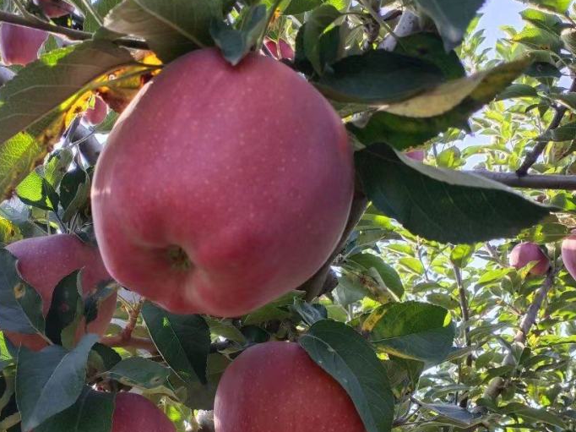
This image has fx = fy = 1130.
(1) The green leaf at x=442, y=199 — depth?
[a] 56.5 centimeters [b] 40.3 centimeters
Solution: b
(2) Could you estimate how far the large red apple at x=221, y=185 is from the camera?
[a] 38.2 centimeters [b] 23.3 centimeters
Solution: a
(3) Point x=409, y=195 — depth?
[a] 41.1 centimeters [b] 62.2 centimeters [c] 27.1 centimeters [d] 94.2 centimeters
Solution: a
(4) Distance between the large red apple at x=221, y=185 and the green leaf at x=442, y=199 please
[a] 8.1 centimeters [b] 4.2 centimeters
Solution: a
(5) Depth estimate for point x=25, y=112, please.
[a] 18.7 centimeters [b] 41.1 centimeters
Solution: b
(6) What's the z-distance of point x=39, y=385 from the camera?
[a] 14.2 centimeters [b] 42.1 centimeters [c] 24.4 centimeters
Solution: b
